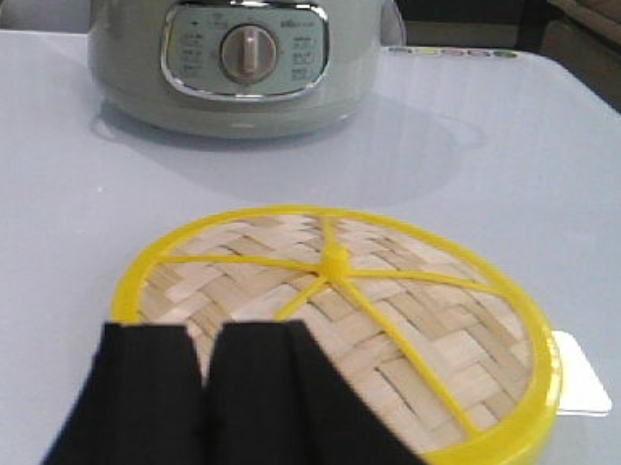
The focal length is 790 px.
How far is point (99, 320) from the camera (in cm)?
41.5
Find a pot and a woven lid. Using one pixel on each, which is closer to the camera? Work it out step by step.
Pot: at (239, 0), depth: about 54.9 cm
Woven lid: at (439, 343), depth: about 36.1 cm
Compare the depths: 36.1 < 54.9
Closer: woven lid
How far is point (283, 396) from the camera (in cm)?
9.7
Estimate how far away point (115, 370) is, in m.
0.10
